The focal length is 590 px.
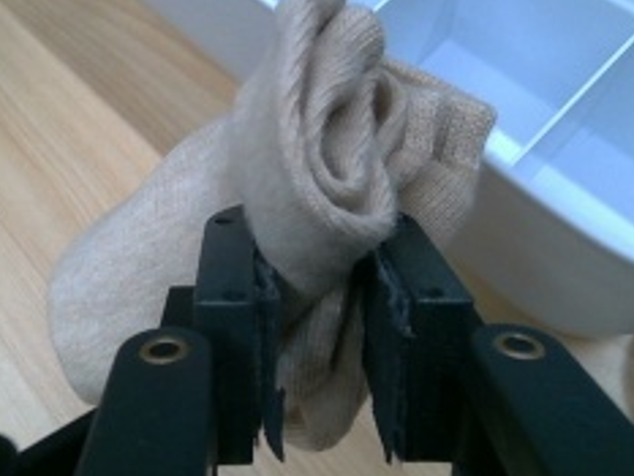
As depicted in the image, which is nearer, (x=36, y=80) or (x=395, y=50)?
(x=395, y=50)

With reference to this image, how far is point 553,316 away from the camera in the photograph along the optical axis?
18.9 centimetres

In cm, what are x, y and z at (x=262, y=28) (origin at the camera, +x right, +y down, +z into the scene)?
(-1.6, -6.2, 17.2)

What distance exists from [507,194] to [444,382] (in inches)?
3.07

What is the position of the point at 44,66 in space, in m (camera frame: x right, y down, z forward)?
(-0.122, -0.077, 0.252)

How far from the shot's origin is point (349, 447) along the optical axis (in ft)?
0.632

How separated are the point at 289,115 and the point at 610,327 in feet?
0.444

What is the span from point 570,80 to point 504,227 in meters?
0.085

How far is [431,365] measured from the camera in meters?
0.075

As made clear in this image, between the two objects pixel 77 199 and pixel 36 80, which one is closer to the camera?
pixel 77 199

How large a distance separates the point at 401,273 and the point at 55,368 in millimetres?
167

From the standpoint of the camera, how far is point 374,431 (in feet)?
0.637

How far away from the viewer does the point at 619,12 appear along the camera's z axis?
0.179m

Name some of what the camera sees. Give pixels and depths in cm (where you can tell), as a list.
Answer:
- white compartment tray [580, 254]: 14.2 cm
- rolled beige sock [322, 142]

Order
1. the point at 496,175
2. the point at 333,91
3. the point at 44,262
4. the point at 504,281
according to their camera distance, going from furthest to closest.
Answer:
the point at 44,262 > the point at 504,281 > the point at 496,175 > the point at 333,91

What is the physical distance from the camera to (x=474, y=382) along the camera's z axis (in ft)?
0.227

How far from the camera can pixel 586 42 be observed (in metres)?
0.196

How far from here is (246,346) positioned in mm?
72
